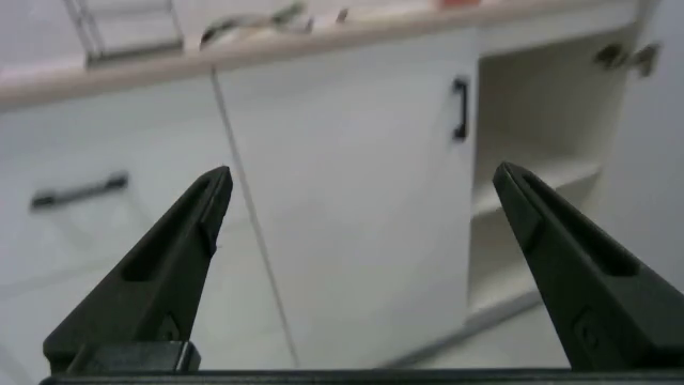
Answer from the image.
| the spot at (435, 70) depth value | 533 millimetres |
| closer to viewer the spot at (441, 93) vs the spot at (96, 338) | the spot at (96, 338) |
| the closed cabinet door located at (353, 193) camera distance | 567 millimetres |
| Euclidean the spot at (435, 70)–the spot at (506, 341) | 721 millimetres |
| distant one of the spot at (168, 330), the spot at (506, 341) | the spot at (506, 341) |
| closer: the spot at (356, 330) or the spot at (369, 33) | the spot at (369, 33) |
| the spot at (96, 338) to the closed cabinet door located at (353, 193) dist | 507 millimetres |
